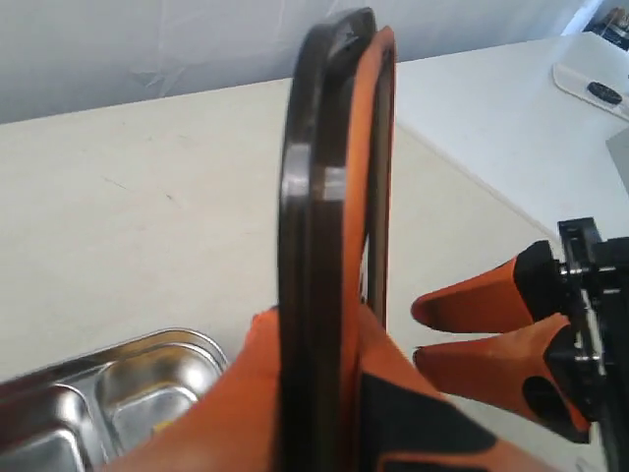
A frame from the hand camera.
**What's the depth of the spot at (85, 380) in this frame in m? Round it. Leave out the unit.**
0.33

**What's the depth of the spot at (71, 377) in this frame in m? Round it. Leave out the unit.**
0.33

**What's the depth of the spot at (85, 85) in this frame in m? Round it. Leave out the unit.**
0.66

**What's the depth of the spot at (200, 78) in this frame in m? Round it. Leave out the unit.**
0.79

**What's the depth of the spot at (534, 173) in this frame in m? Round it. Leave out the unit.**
0.86

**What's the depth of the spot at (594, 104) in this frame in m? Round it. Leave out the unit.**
1.24

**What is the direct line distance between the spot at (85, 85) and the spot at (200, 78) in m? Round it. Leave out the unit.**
0.19

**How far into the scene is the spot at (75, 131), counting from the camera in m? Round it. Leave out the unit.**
0.59

